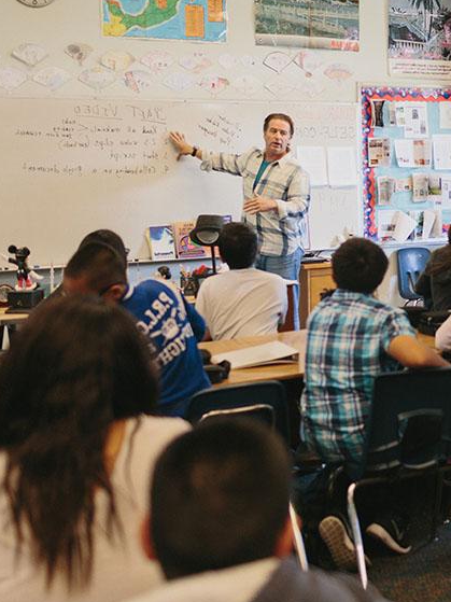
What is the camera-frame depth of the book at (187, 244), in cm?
628.5
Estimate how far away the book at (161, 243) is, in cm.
621.5
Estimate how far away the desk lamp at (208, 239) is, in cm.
584.8
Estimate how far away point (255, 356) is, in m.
3.570
